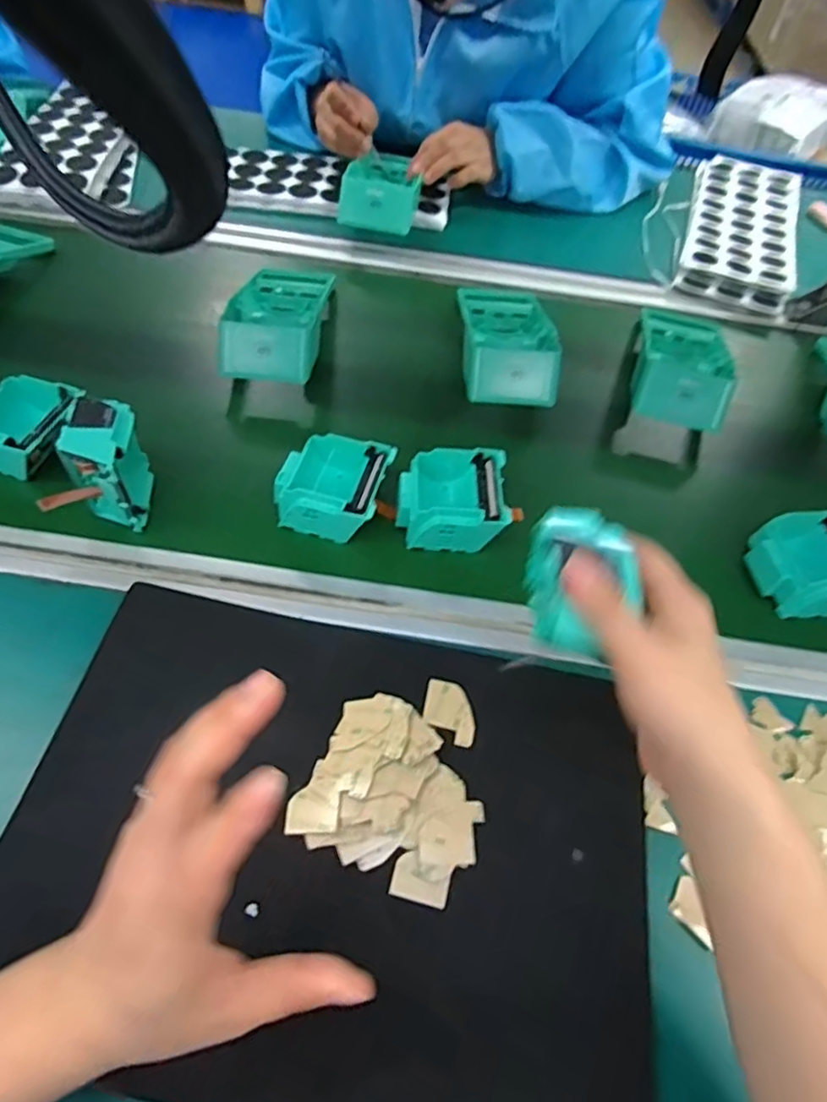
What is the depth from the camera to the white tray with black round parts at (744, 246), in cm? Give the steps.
Edges: (759, 165), (729, 305)
Real size across the line of sight ~ 17.8 cm
Size in pixels = sqrt((759 - 729)**2 + (305 - 165)**2) = 143 px
Focal length ~ 630 px
Distance from the camera = focal length * real size / size in pixels = 630 * 17.8 / 143 = 78.4 cm
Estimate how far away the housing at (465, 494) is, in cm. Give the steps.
Edges: (396, 514), (522, 514)
Real size across the line of sight ~ 9.7 cm
Size in pixels = 522 - 396 = 126 px
Distance from the camera = focal length * real size / size in pixels = 630 * 9.7 / 126 = 48.5 cm
